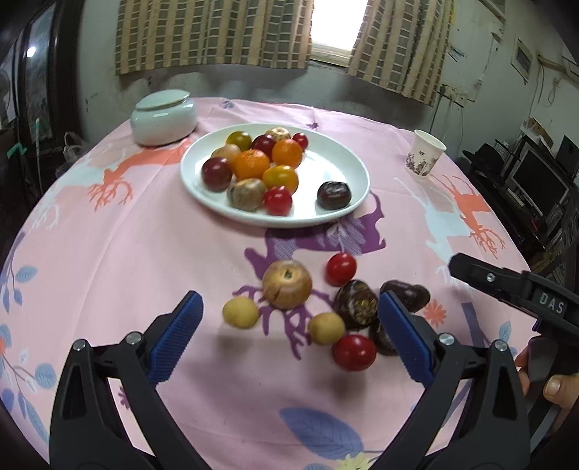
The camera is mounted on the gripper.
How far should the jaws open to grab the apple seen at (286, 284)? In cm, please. Something like 4.0 centimeters.
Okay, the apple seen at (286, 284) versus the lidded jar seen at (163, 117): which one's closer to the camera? The apple is closer to the camera.
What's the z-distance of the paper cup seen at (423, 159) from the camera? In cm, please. Roughly 34.9 centimeters from the viewpoint.
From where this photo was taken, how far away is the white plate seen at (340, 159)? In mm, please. The white plate seen at (340, 159) sits about 339 millimeters away.
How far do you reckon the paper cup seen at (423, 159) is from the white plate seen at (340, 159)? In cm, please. approx 17.2 centimeters
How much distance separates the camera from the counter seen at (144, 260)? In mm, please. 183 millimeters, roughly.
